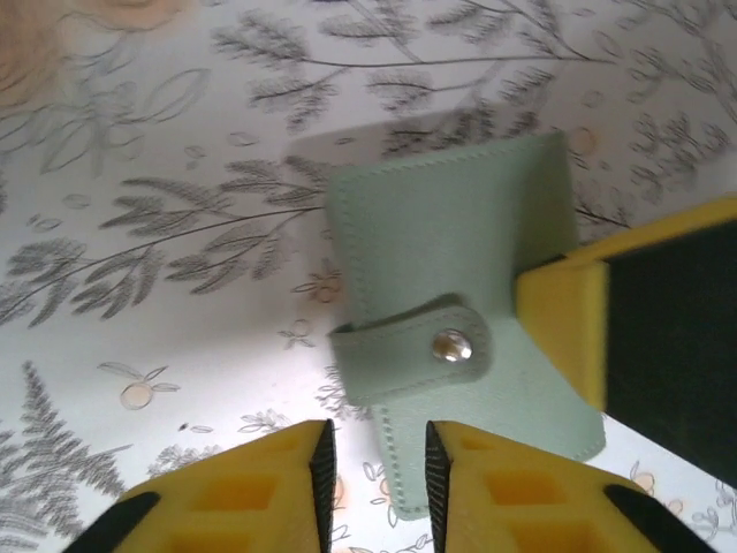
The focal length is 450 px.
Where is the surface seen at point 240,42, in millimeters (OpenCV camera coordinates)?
(-36, -65, 123)

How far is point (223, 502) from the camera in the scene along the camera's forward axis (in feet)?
0.235

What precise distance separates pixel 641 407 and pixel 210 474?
3.38 inches

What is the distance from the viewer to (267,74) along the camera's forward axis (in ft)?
0.411

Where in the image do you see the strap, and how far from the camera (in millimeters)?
[416,351], 126 millimeters

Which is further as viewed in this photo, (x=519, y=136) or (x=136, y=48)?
(x=519, y=136)

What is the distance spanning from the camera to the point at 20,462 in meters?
0.130

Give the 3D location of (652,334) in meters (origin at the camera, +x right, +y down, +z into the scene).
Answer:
(0.056, 0.012, 0.090)

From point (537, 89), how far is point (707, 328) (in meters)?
0.090

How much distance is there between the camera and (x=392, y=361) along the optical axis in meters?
0.126

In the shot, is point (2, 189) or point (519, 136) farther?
point (519, 136)

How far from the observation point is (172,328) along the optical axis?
13.2 cm

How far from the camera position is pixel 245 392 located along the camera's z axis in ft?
0.455

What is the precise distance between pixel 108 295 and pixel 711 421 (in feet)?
0.485

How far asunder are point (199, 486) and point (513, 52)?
0.462 feet

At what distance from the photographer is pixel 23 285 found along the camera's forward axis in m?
0.122

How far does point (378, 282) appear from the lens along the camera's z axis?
0.124 meters
